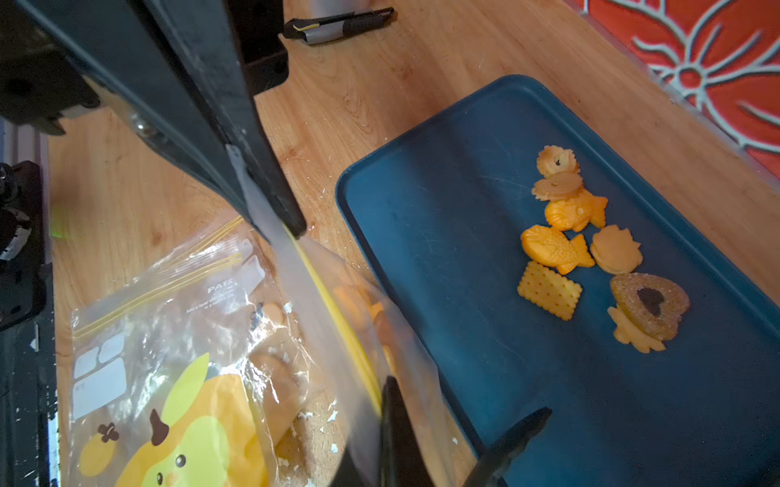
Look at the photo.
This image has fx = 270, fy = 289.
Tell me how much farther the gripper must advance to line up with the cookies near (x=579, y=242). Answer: 16.3 centimeters.
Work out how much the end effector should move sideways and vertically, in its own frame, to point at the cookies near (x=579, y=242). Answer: 18.1 centimeters to the right and 2.8 centimeters down.
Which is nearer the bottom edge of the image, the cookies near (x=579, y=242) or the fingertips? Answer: The fingertips.
